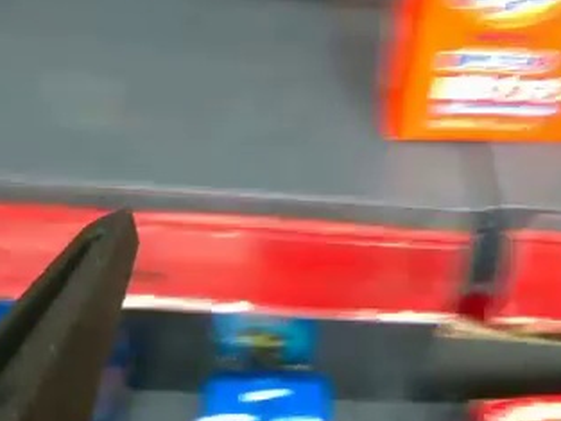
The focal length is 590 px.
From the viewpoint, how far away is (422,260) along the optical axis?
8.95 inches

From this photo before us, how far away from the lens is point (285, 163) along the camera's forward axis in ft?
0.787

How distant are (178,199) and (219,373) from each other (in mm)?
293

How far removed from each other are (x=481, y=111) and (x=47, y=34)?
0.671ft

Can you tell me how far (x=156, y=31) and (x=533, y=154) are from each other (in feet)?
0.613

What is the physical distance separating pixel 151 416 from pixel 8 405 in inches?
21.69

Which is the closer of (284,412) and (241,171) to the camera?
(241,171)

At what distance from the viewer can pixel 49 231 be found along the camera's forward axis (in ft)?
0.755

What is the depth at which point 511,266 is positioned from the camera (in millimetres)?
227

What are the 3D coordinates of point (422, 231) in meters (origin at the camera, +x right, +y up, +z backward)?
(0.055, -0.008, -0.222)

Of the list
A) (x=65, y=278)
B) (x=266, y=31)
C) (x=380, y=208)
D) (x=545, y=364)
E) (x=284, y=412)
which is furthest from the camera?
(x=545, y=364)

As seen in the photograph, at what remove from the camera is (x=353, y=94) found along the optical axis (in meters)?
0.270

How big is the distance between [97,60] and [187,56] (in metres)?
0.041

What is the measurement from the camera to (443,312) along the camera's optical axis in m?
0.239

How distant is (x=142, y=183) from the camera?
0.231 metres

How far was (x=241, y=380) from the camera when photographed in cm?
48.0

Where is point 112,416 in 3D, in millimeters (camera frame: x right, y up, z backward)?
(-161, -198, -563)

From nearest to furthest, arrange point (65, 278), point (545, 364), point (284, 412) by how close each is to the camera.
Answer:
point (65, 278) → point (284, 412) → point (545, 364)

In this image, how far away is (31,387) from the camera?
8.0cm

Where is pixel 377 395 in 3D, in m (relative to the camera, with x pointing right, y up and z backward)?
(0.104, -0.197, -0.609)

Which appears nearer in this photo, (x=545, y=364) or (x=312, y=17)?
(x=312, y=17)

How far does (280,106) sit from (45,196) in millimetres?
103

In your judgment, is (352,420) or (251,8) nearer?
(251,8)
